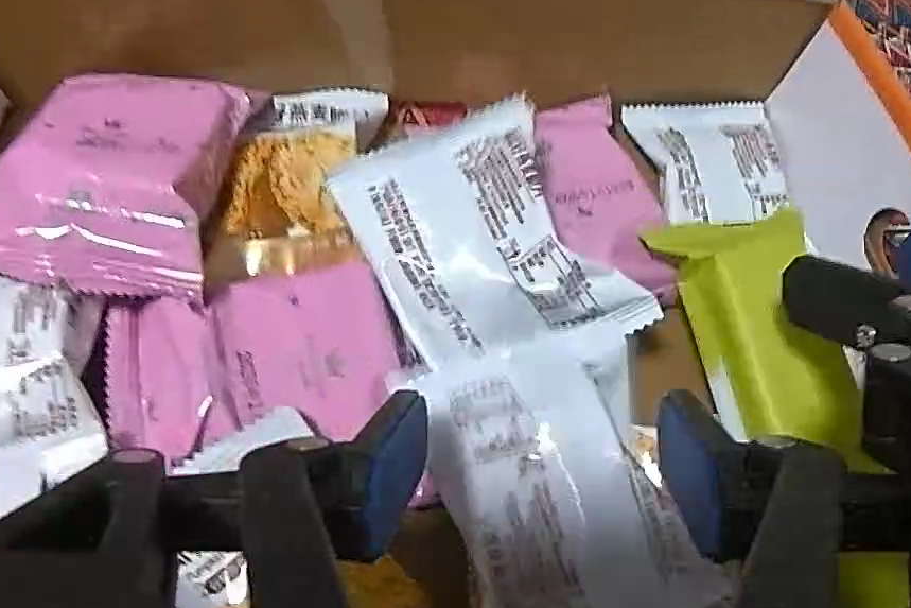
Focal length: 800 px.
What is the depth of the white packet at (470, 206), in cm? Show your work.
Real size ≈ 6.5 cm
Opposite edges: (430, 131), (541, 336)
Size in the image = √((541 - 430)² + (336 - 131)²) = 233 px
Distance from the camera = focal length · real size / size in the image = 800 · 6.5 / 233 = 22.3 cm
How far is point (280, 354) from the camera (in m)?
0.18
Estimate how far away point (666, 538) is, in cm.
17.0
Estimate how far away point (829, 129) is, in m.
0.28
